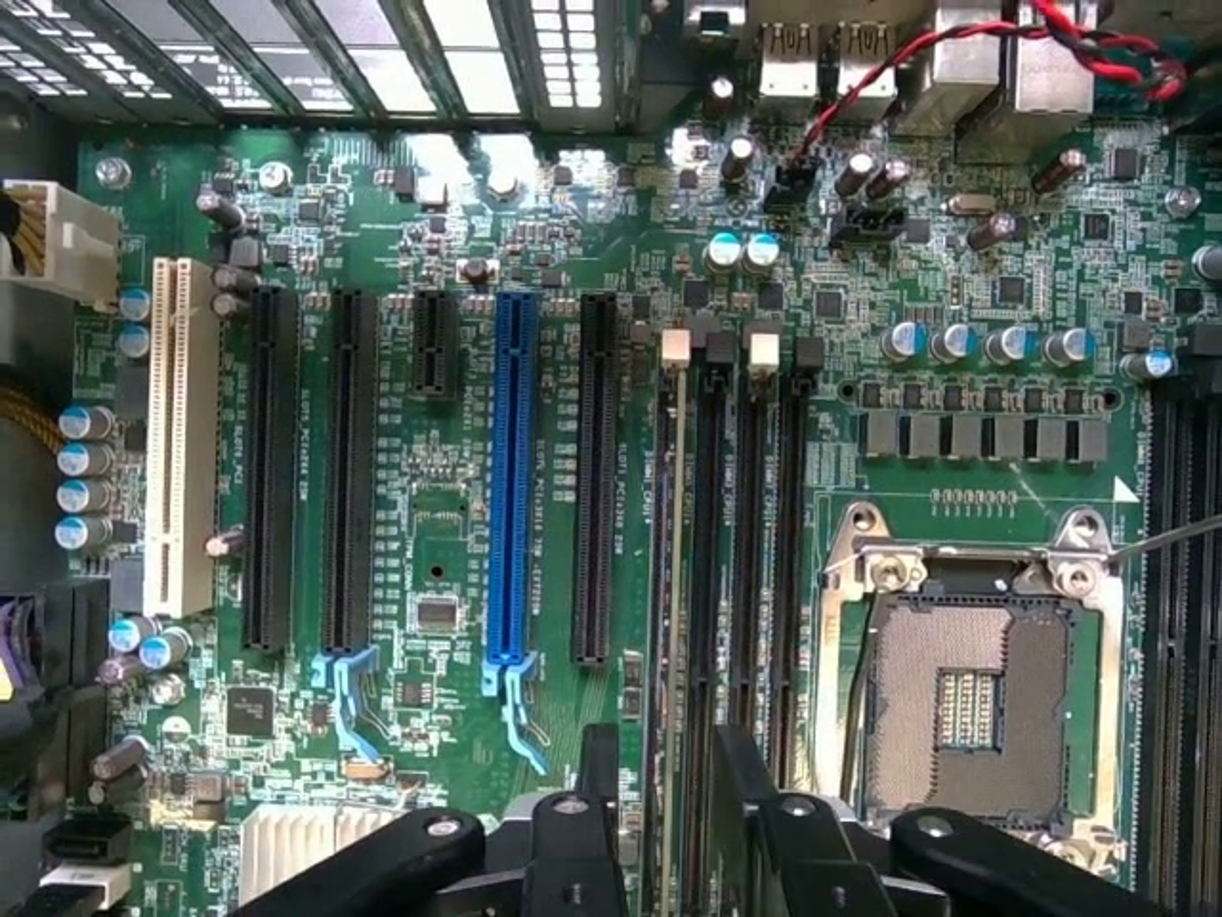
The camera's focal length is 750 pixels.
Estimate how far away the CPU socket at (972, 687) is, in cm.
19.2
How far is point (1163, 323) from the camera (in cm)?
18.9
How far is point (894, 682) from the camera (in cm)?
18.9
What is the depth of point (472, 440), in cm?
19.2
